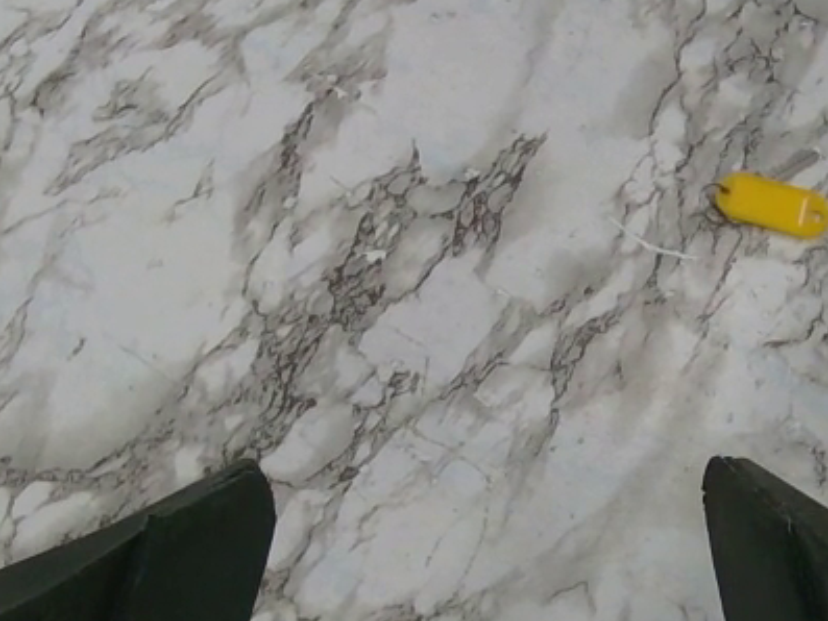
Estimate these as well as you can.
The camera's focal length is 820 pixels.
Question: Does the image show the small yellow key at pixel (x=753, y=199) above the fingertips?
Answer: yes

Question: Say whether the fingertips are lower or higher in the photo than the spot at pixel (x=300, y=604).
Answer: higher

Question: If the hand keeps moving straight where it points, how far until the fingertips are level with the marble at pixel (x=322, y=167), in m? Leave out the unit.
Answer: 0.220

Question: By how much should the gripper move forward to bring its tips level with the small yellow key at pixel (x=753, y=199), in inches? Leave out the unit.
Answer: 7.6

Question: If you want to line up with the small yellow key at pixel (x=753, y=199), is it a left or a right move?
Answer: right

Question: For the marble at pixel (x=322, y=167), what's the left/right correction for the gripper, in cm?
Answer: left: 8.1

